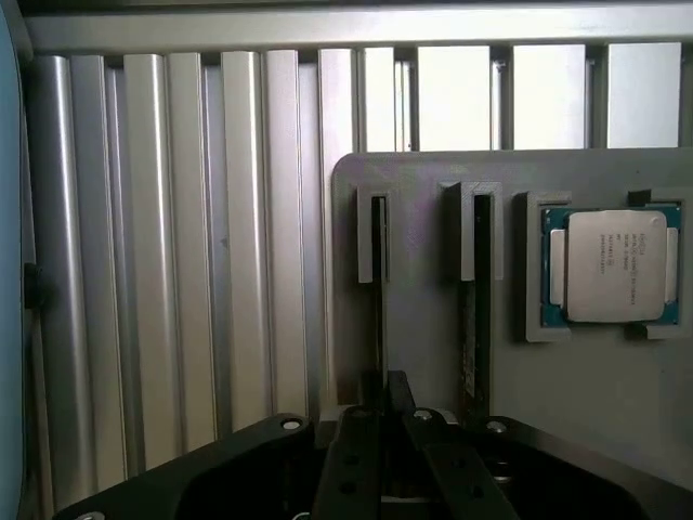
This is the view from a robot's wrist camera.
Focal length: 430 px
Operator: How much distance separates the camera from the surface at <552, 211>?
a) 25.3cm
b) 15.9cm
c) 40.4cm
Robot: b
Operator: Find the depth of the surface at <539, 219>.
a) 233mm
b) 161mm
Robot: b
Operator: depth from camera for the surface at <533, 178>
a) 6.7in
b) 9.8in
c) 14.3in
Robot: a
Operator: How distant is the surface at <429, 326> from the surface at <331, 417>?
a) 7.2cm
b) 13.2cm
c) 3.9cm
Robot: a
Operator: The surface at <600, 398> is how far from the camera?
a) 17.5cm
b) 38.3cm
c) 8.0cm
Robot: a
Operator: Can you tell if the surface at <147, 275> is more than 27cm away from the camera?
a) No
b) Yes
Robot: a
